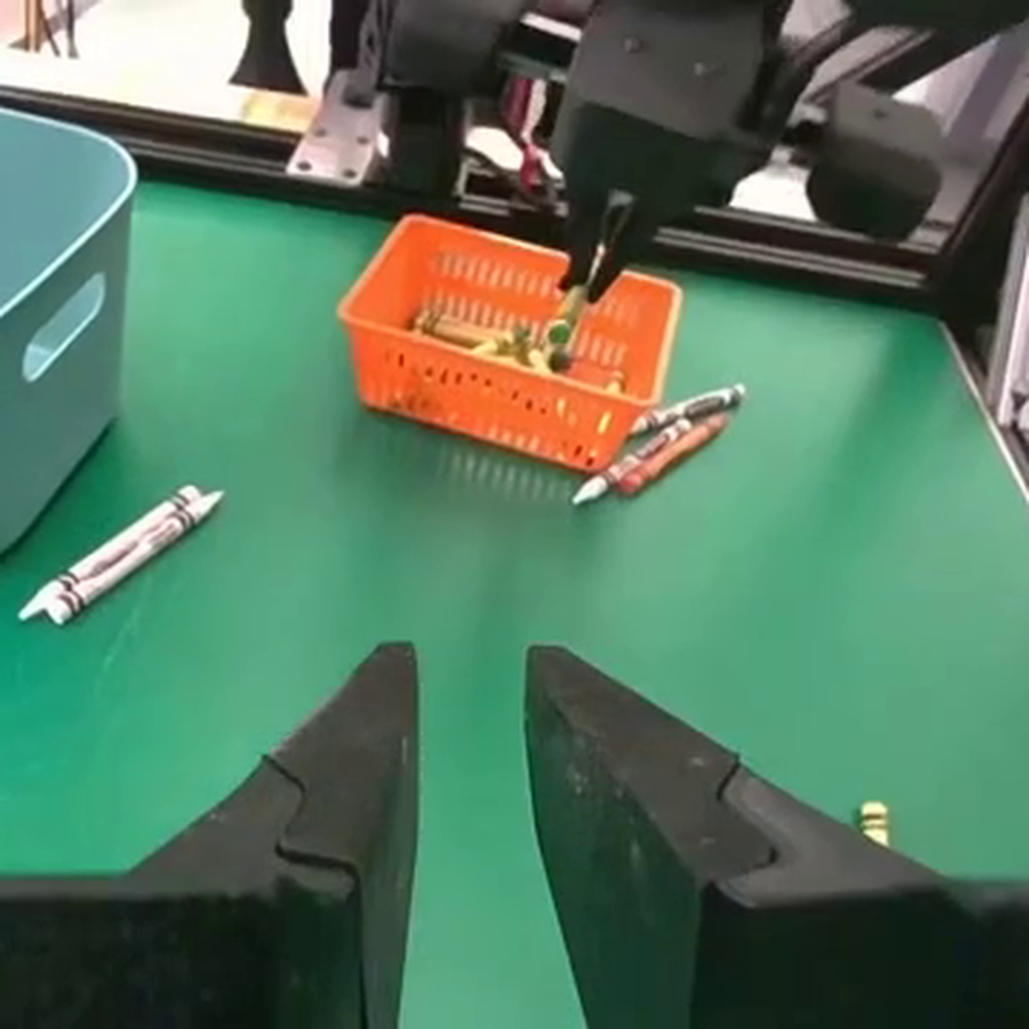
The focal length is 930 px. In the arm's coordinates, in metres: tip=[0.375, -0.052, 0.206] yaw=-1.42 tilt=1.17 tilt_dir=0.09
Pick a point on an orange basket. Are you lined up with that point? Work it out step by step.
Orange basket: pixel (455, 270)
Where the gripper would land if lowered straight down: below the image
Error right in the image ≈ 0.045 m
Error up in the image ≈ 0.400 m
Image right, in the arm's axes = (cos(yaw), sin(yaw)) = (cos(-1.42), sin(-1.42)) = (0.150, -0.989)
Image up, in the arm's axes = (-sin(yaw), cos(yaw)) = (0.989, 0.150)
Move = error right × image right + error up × image up = 0.045 × (0.150, -0.989) + 0.400 × (0.989, 0.150) = (0.402, 0.015) m
Goal = tip + move = (0.375, -0.052) + (0.402, 0.015) = (0.777, -0.037) m
Length of the move = √(0.402² + 0.015²) = 0.402 m
Lined up (within 0.02 m)? 0.402 ≥ 0.02, so no
